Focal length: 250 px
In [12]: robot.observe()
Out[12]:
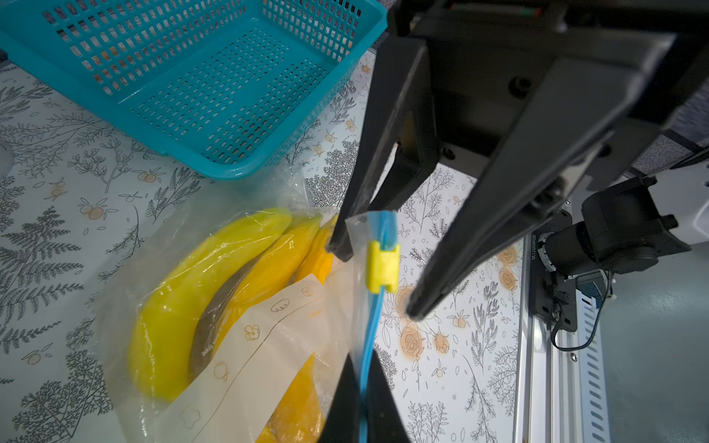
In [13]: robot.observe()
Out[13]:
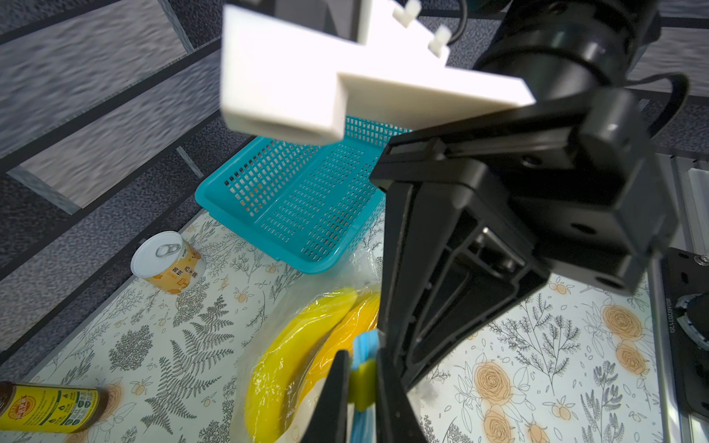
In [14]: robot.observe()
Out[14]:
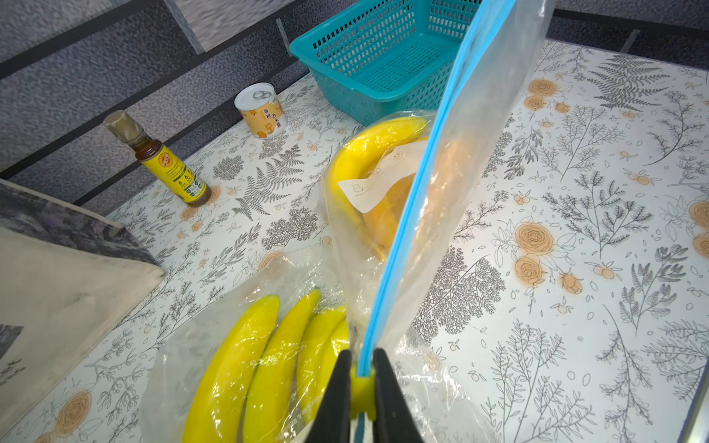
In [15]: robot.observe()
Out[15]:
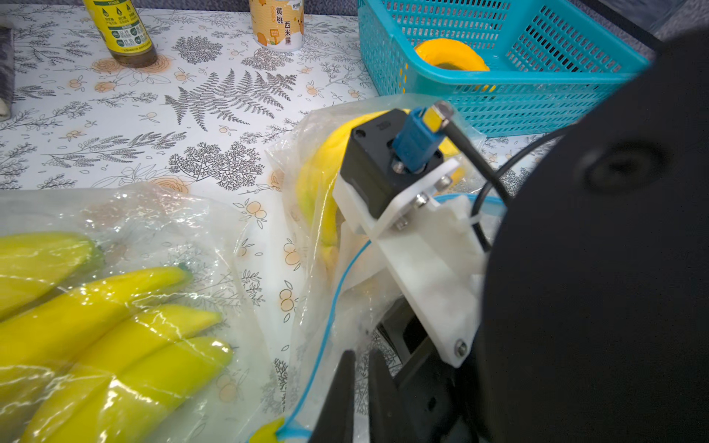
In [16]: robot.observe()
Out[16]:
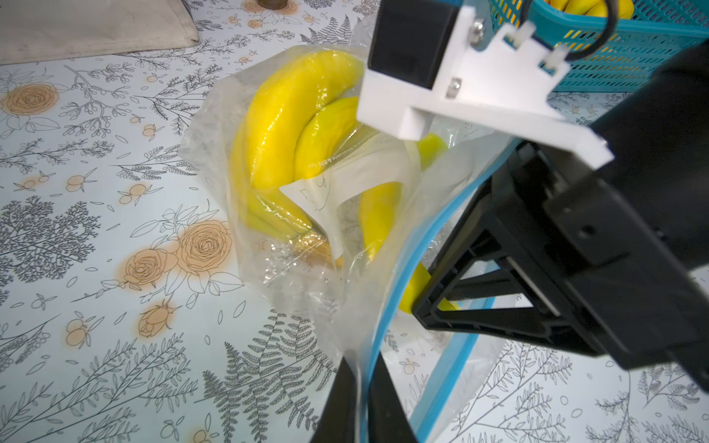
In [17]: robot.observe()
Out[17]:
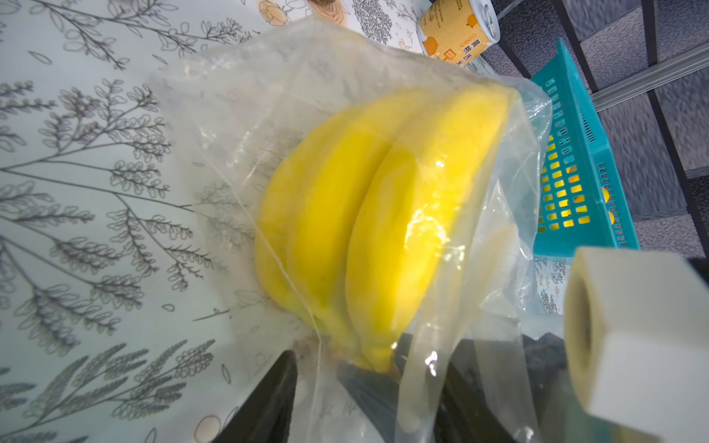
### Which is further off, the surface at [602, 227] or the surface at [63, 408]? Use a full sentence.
Between the surface at [602, 227] and the surface at [63, 408], the object deeper in the scene is the surface at [602, 227].

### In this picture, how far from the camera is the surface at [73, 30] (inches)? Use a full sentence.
The surface at [73, 30] appears at a camera distance of 3.9 inches.

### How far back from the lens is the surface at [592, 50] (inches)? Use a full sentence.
The distance between the lens and the surface at [592, 50] is 19.2 inches.

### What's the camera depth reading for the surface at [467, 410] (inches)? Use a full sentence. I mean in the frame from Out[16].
The distance from the camera to the surface at [467, 410] is 7.2 inches.

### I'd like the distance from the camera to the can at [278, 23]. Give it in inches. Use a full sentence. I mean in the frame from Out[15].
In camera coordinates, the can at [278, 23] has a depth of 13.2 inches.

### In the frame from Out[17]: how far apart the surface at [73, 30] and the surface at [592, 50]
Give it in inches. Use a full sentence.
The surface at [73, 30] and the surface at [592, 50] are 28.9 inches apart.

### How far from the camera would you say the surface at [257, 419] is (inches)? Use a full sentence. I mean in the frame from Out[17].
The range from the camera to the surface at [257, 419] is 2.5 inches.

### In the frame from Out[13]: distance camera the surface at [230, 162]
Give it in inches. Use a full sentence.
The surface at [230, 162] lies at roughly 16.0 inches from the camera.

